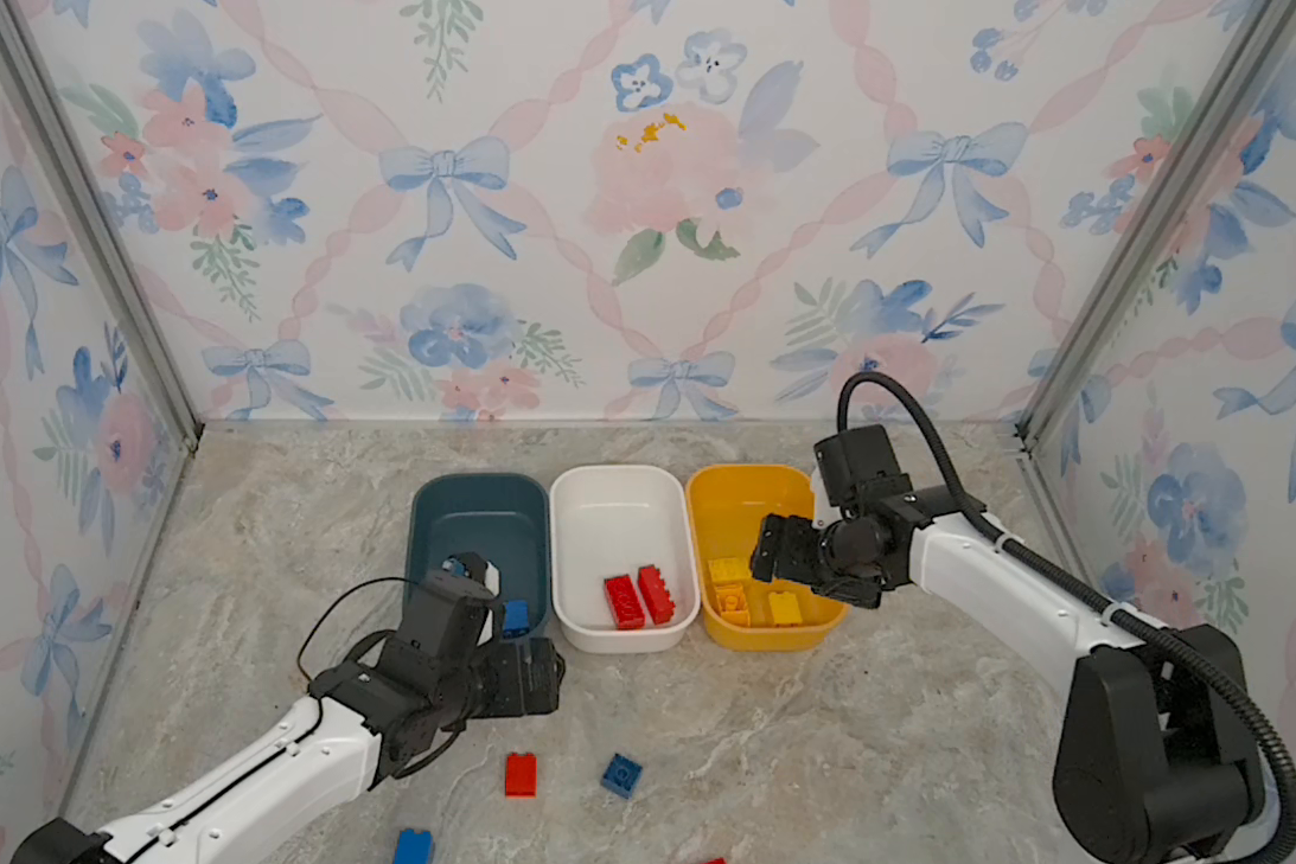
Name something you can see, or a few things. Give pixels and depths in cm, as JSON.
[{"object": "yellow round lego piece", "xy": [729, 597], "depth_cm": 100.6}, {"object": "blue lego brick", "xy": [413, 849], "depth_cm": 85.3}, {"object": "red lego brick", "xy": [662, 605], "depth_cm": 102.4}, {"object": "dark blue square lego", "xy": [621, 773], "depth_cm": 89.9}, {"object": "small red lego brick", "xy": [522, 769], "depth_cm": 91.5}]
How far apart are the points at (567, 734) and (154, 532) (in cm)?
63.1
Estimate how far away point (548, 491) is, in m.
1.078
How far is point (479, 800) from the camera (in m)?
0.901
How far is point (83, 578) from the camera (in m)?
0.996
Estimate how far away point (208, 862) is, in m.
0.462
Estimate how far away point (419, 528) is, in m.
1.047
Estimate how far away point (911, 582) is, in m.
0.693
